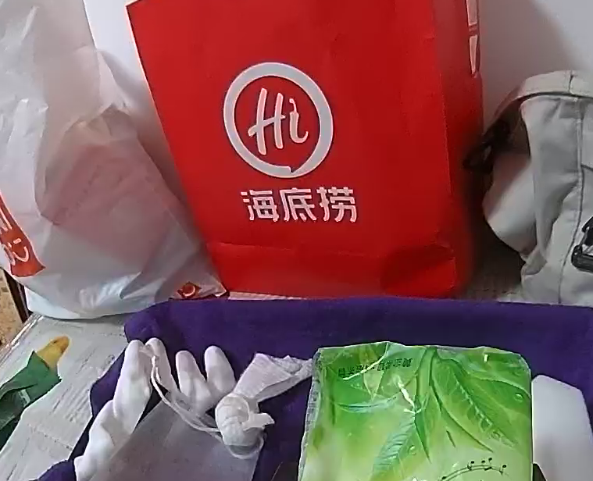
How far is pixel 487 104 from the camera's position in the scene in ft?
1.194

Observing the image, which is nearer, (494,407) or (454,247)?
(494,407)

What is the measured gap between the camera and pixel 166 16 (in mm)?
318

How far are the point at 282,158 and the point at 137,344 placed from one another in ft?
0.542

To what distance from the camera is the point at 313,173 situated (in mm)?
331

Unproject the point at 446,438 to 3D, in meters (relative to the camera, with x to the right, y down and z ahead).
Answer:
(0.032, 0.042, 0.093)

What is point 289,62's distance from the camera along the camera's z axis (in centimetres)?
29.6

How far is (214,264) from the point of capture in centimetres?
44.3

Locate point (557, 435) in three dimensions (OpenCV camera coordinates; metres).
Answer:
(0.111, 0.082, 0.172)

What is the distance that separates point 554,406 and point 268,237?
253 millimetres

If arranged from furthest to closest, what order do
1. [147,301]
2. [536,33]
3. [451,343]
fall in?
[147,301] > [536,33] > [451,343]

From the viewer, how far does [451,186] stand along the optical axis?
0.295m

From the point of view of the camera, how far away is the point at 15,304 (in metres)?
0.787

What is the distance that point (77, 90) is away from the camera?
36.2 cm

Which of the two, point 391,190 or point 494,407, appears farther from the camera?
point 391,190

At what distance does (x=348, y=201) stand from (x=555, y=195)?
5.45 inches

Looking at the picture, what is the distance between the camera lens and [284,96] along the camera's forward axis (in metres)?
0.310

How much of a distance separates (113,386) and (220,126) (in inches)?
7.78

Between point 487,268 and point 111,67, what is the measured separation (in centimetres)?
45.7

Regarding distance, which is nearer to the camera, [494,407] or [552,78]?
[494,407]

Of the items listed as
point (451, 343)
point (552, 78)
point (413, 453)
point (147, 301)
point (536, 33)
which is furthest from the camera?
point (147, 301)

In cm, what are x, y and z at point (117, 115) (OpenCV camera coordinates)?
(-18.1, -12.9, 44.8)

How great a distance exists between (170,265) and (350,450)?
363mm
